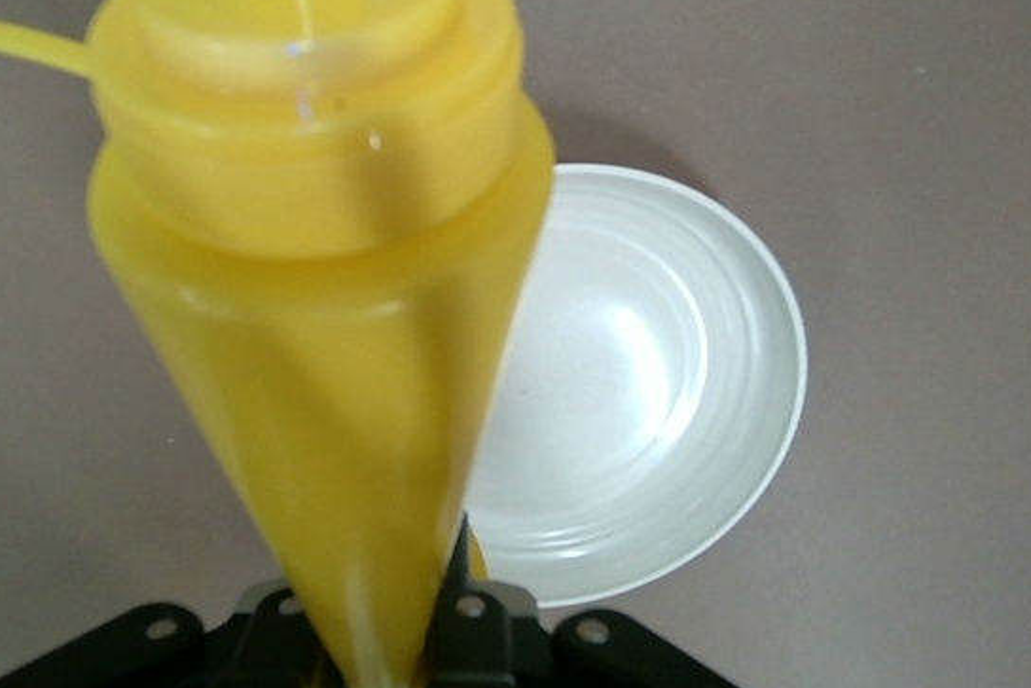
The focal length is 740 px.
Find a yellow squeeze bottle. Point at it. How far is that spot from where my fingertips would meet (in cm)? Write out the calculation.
Where the fingertips would meet: at (403, 552), depth ≈ 16.4 cm
Yellow squeeze bottle: at (319, 188), depth ≈ 20.1 cm
Ahead = object depth - fingertip depth = 20.1 - 16.4 = 3.7 cm
Right of the fingertips ≈ -2.5 cm
Down from the fingertips ≈ -8.6 cm
Distance = sqrt(ahead^2 + right^2 + down^2) = sqrt(3.7^2 + (-2.5)^2 + (-8.6)^2) = 9.7 cm
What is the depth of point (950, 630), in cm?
39.0
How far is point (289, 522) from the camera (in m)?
0.12
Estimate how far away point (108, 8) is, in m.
0.24
